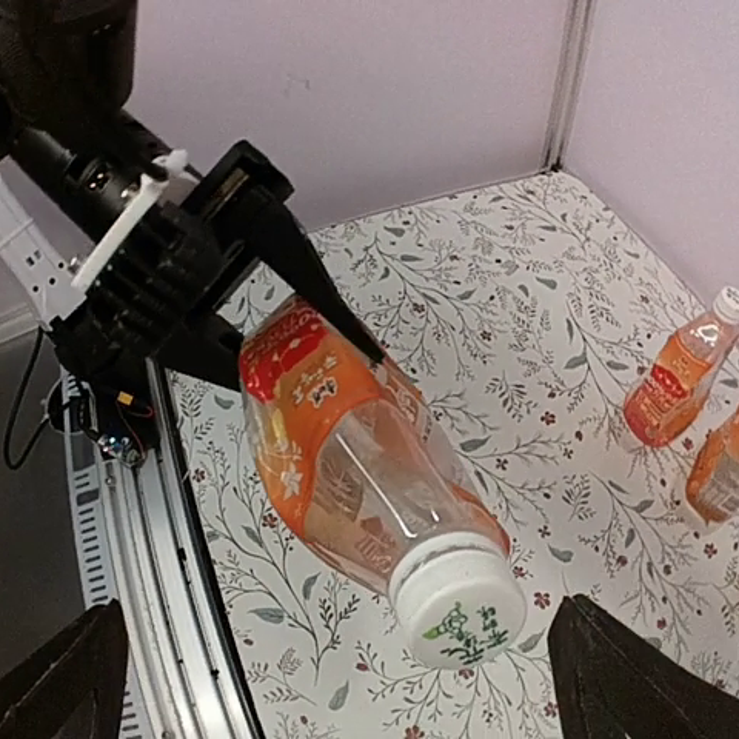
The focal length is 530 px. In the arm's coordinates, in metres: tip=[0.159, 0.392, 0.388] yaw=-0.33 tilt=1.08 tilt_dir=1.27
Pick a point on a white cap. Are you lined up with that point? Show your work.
White cap: pixel (458, 599)
Going straight down, the gripper lands at: (364, 688)
Offset right in the image ≈ 0.025 m
Offset up in the image ≈ 0.007 m
Image right, in the arm's axes = (cos(yaw), sin(yaw)) = (cos(-0.33), sin(-0.33)) = (0.946, -0.324)
Image up, in the arm's axes = (-sin(yaw), cos(yaw)) = (0.324, 0.946)
Move = offset right × image right + offset up × image up = 0.025 × (0.946, -0.324) + 0.007 × (0.324, 0.946) = (0.026, -0.001) m
Target = tip + move = (0.159, 0.392) + (0.026, -0.001) = (0.185, 0.391) m
Length of the move = √(0.026² + (-0.001)²) = 0.026 m
Lined up (within 0.02 m)? 0.026 ≥ 0.02, so no
